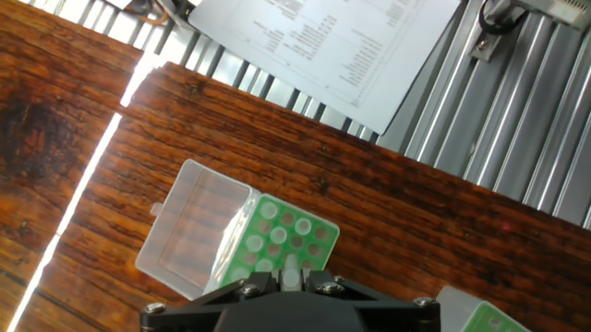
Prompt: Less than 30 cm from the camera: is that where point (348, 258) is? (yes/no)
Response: No

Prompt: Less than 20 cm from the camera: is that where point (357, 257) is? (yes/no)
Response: No

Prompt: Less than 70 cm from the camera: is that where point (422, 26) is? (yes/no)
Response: Yes

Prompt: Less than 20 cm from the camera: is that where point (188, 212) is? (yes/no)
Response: No

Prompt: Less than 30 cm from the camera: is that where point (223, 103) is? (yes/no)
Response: No

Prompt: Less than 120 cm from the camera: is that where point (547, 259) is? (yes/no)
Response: Yes

